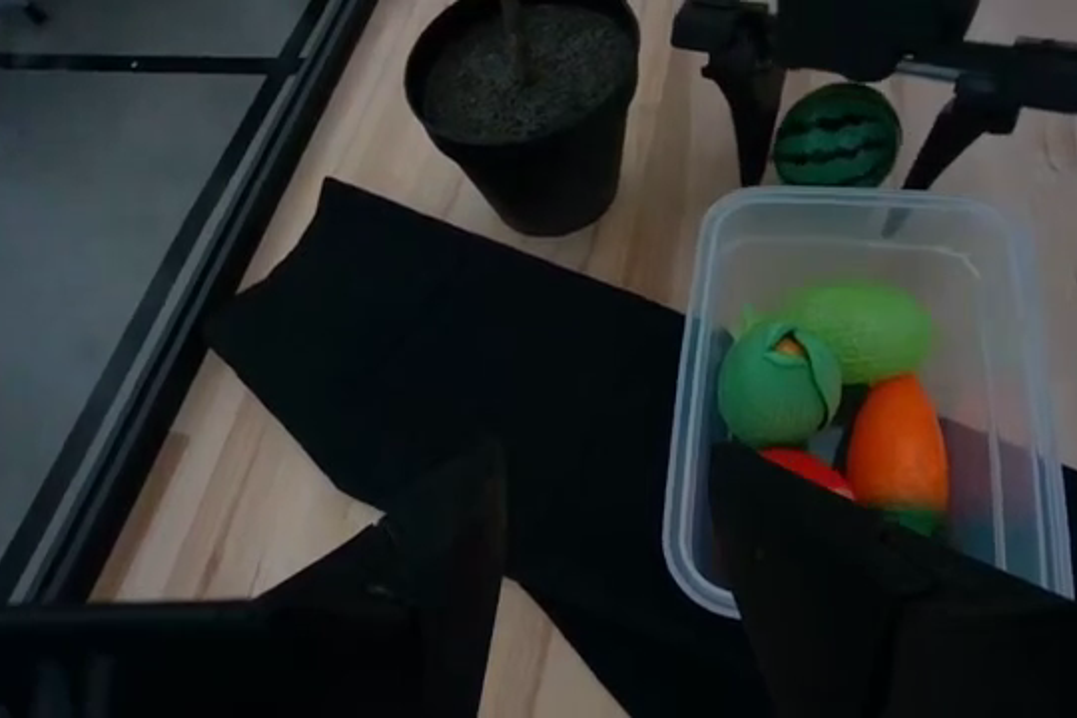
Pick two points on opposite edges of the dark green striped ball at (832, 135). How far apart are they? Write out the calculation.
True size ≈ 6.1 cm
Edge pixels: (776, 135), (900, 135)
Apparent size = 900 - 776 = 124 px
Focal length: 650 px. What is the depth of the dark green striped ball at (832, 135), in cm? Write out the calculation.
Depth = focal length * true size / apparent size = 650 * 6.1 / 124 = 32.0 cm
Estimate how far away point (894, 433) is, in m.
0.258
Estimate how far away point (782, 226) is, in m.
0.289
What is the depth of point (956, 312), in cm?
26.5
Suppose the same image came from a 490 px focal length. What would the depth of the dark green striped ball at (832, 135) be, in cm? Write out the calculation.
Depth = focal length * true size / apparent size = 490 * 6.1 / 124 = 24.1 cm
